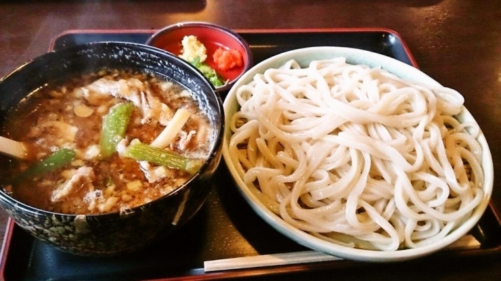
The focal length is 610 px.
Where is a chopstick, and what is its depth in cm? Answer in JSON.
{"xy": [303, 257], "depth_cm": 44.2}
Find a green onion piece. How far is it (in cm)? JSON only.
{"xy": [162, 158], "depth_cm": 42.2}
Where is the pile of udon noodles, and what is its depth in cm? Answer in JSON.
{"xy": [357, 153], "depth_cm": 48.8}
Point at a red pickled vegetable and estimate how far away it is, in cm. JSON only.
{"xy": [227, 59], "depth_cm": 59.8}
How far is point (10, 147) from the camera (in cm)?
41.6
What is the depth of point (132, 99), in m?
0.462
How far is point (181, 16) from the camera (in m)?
0.671
